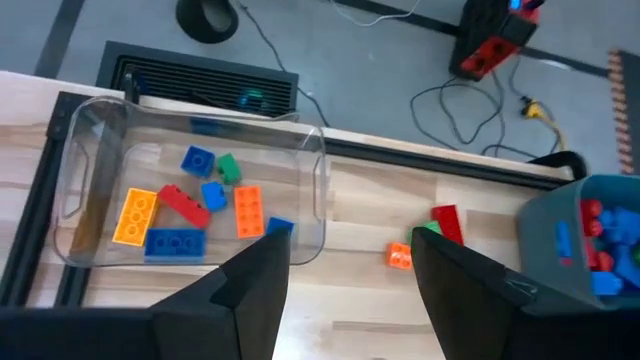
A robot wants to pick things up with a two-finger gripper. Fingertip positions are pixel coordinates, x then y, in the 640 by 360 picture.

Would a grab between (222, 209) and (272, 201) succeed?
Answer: No

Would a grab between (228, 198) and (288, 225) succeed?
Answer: No

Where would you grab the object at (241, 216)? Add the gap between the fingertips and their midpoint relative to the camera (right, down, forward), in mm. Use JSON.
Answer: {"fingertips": [[246, 185], [251, 242]], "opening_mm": 76, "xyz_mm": [-97, 40, 427]}

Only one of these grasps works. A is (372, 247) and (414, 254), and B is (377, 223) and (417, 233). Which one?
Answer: A

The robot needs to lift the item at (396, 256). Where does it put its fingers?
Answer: [[393, 236], [395, 275]]

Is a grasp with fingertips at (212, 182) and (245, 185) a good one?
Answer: No

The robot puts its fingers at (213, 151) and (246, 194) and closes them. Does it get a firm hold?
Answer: Yes

